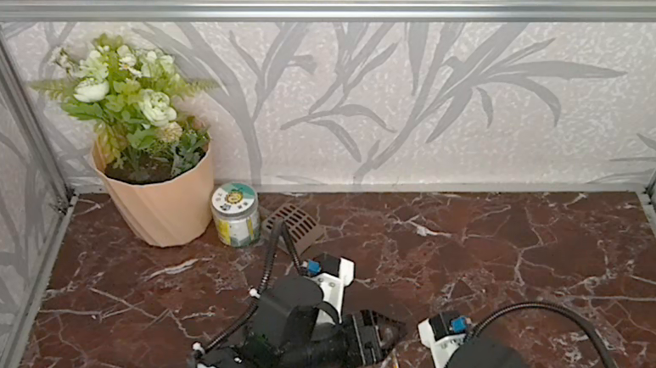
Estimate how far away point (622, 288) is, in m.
1.083
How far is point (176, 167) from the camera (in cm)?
105.7
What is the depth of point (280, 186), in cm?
125.6
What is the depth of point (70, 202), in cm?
125.0
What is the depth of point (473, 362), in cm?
61.6
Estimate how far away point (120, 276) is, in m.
1.103
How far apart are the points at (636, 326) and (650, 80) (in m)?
0.429
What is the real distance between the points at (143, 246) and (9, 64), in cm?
37.0
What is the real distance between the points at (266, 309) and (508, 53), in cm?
66.3
